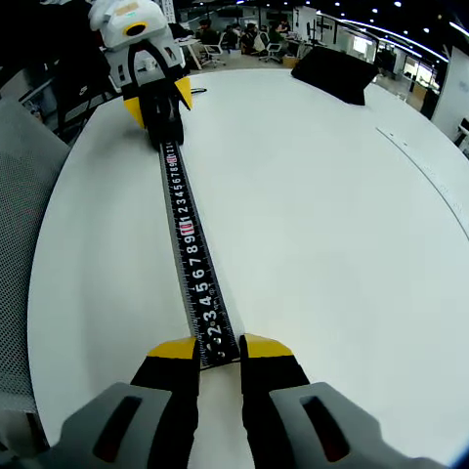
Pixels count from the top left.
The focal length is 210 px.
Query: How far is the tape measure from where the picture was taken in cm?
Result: 13.1
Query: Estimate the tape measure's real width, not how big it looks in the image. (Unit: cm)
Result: 2.5
